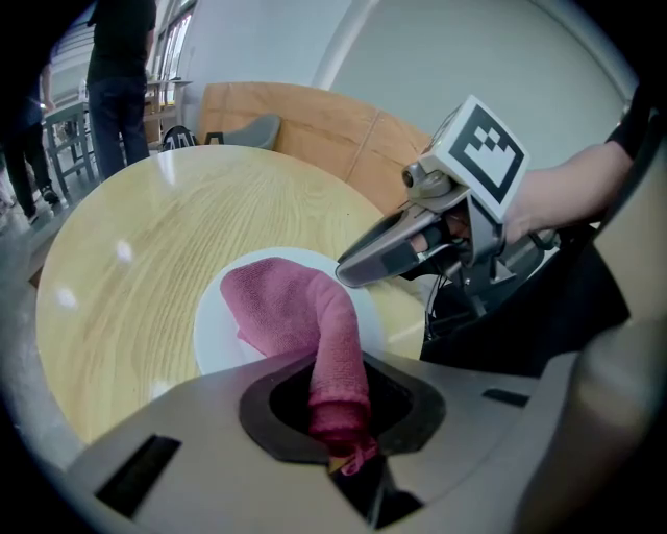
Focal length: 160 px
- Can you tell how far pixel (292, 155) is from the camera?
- 849 mm
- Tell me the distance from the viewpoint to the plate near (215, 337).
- 91 mm
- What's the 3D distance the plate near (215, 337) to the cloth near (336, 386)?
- 91 mm
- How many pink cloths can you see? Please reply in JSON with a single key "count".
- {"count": 1}
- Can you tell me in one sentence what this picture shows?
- A gripper holds a pink cloth over a white plate on a round table, while a person's arm on the right works another gripper with a black-and-white marker on it and people stand in the background.
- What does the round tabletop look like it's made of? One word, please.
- Wood
